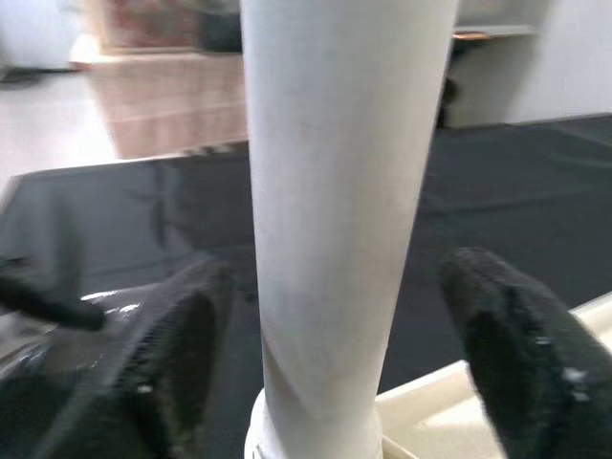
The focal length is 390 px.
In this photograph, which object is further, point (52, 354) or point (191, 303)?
point (52, 354)

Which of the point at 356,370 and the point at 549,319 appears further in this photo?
the point at 356,370

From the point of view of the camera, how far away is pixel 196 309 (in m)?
0.078

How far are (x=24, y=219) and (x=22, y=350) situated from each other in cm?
17.3

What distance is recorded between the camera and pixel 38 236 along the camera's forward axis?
31.9cm

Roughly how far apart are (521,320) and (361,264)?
0.097ft

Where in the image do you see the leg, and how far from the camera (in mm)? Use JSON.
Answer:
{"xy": [343, 221], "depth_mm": 66}

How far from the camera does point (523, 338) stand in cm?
6.7

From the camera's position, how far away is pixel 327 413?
96 mm

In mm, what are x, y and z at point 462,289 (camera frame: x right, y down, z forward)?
(34, 14, 87)

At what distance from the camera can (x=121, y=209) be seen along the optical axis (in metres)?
0.355

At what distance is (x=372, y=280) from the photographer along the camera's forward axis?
0.242 feet

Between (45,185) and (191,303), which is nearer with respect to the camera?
(191,303)

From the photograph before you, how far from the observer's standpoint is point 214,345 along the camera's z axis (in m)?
0.084

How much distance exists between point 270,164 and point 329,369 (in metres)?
0.049

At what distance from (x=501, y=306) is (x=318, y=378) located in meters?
0.042

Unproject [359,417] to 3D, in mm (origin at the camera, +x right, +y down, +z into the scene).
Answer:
(13, 50, 101)

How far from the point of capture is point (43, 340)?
222mm
